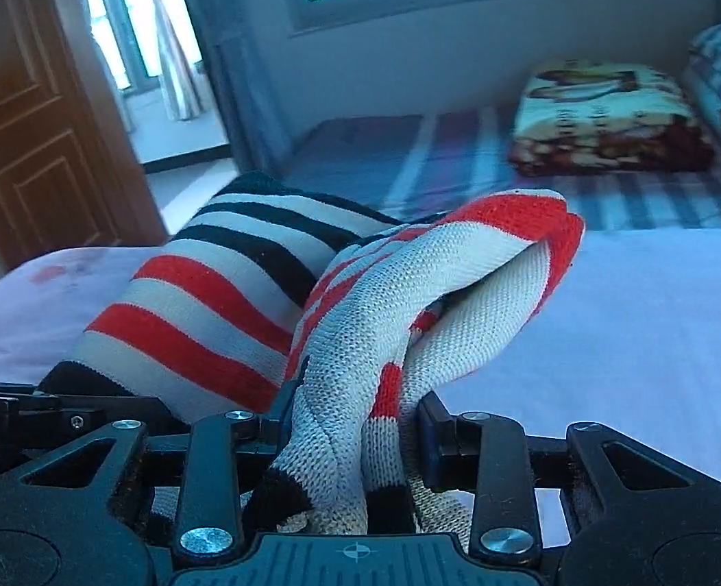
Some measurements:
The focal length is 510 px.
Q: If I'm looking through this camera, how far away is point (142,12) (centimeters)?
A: Somewhere near 315.4 cm.
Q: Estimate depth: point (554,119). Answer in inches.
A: It's about 42.4 in away.
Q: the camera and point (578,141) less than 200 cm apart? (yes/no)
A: Yes.
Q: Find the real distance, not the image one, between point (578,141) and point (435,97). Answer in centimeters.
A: Estimated: 75.6 cm.
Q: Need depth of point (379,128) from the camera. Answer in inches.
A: 66.6 in, roughly.
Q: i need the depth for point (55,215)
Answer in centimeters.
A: Roughly 191.5 cm from the viewpoint.
